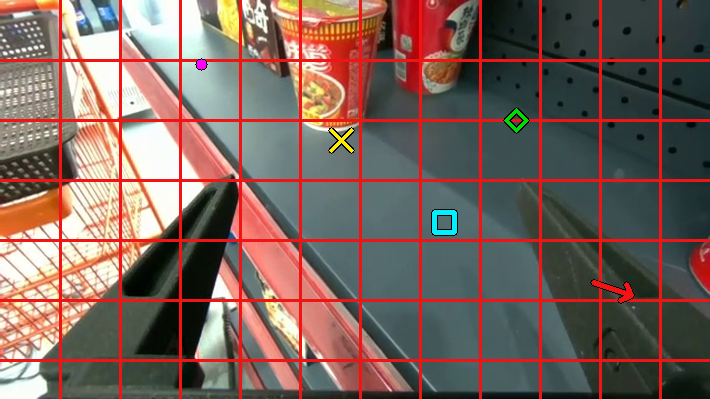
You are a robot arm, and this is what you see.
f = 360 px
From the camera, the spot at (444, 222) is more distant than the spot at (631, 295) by 20.8 cm.
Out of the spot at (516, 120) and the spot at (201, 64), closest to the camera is the spot at (516, 120).
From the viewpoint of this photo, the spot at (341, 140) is 36.0 cm away.
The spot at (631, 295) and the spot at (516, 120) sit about 33.8 cm from each other.
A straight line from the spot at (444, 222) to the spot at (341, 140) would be 13.6 cm long.
